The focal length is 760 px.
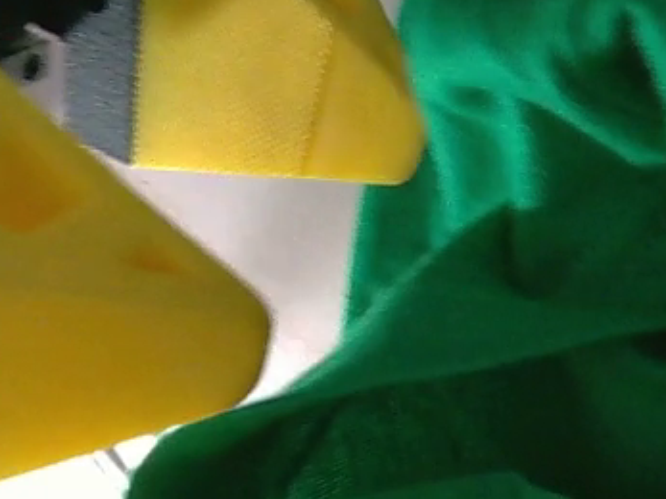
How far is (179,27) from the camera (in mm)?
137

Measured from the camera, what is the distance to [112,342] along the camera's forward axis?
7.4 cm

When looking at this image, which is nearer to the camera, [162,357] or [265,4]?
[162,357]

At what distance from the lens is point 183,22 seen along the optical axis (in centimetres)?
13.6

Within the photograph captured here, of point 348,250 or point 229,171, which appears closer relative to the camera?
point 229,171

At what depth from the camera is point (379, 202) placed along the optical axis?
8.22 inches

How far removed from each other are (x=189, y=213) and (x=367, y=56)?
0.152 metres

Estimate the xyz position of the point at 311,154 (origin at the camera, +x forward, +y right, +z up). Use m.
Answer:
(0.140, -0.004, 0.017)

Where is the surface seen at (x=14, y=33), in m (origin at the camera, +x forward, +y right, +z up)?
(0.148, -0.059, 0.040)

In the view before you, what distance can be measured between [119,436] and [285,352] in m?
0.162

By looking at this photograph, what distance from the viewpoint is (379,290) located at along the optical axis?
211 millimetres

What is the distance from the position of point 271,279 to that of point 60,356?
0.568ft

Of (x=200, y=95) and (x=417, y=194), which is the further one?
(x=417, y=194)

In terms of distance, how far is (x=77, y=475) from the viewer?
33.6 centimetres

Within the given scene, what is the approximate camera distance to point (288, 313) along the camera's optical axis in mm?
241

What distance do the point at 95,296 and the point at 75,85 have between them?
93mm

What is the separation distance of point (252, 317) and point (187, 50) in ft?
0.243

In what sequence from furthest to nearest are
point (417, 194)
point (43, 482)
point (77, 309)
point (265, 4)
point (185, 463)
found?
point (43, 482) > point (417, 194) > point (265, 4) > point (185, 463) > point (77, 309)

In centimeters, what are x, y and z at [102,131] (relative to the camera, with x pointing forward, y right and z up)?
(15.4, -4.5, 2.3)

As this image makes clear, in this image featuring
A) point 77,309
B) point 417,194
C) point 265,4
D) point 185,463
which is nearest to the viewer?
point 77,309

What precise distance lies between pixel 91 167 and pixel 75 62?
79 mm

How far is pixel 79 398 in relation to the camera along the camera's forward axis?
0.076m

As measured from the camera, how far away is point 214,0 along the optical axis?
0.132 meters
